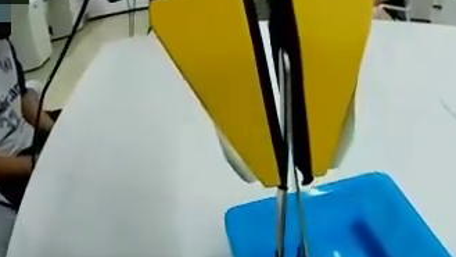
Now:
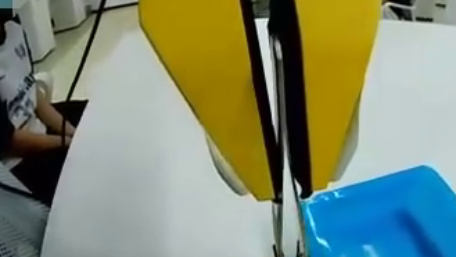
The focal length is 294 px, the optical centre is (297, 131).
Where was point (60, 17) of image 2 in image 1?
[58, 25]
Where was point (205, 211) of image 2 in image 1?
[158, 218]
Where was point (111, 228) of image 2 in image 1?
[72, 232]
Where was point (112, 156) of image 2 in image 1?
[81, 162]
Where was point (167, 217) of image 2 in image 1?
[122, 223]
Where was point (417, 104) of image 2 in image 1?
[396, 106]
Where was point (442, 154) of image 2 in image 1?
[418, 159]
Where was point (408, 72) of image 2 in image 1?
[389, 73]
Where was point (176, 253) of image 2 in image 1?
out of view
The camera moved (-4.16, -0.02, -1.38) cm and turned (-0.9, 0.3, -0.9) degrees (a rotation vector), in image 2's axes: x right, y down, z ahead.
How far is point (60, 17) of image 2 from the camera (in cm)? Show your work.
Match in image 1: (58, 25)
Lens distortion: too large to triangulate
Depth ≈ 279.5 cm
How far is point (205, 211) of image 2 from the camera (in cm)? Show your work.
Match in image 1: (158, 218)
Lens distortion: too large to triangulate
Depth ≈ 23.8 cm
